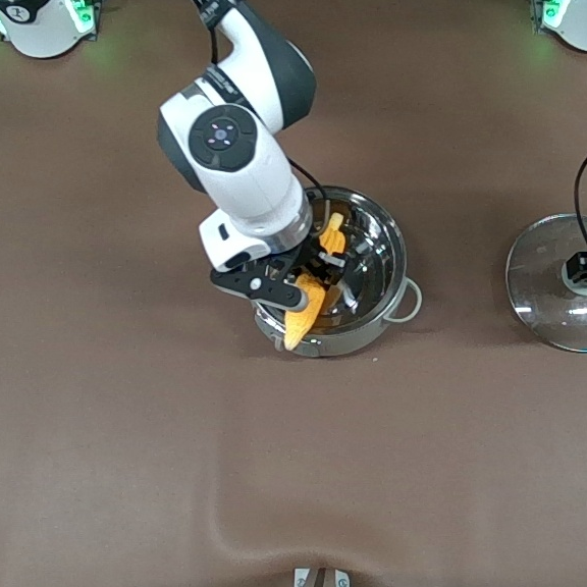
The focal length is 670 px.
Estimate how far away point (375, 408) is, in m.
1.04
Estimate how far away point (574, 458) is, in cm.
100.5
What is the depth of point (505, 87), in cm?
123.5
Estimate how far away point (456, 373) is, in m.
1.06
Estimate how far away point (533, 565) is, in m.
0.96
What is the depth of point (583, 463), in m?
1.00
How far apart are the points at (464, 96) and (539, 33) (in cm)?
20.4
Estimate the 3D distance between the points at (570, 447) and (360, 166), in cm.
56.9
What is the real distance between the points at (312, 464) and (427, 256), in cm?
38.5
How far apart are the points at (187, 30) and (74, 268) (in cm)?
50.9
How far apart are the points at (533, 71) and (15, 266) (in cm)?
99.0
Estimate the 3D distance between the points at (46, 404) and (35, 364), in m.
0.07
